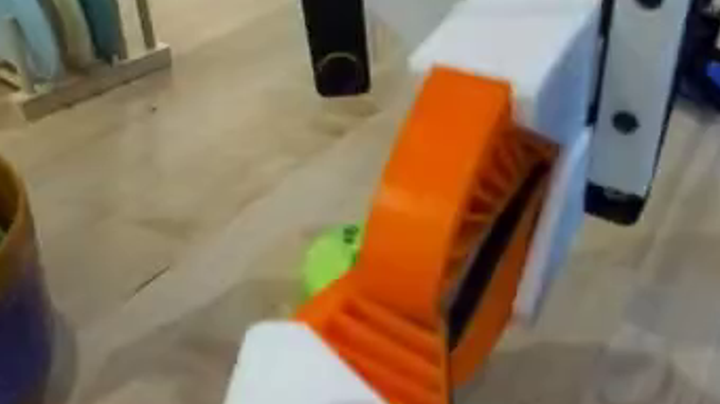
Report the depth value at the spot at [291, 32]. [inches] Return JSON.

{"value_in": 28.0}

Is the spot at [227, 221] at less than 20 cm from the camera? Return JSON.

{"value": false}

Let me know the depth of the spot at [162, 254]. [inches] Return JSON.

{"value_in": 17.7}

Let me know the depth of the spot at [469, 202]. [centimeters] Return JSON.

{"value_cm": 17.2}

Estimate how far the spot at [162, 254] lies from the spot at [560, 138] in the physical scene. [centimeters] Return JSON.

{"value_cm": 30.1}

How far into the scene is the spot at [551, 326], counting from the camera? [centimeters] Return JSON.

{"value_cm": 40.4}

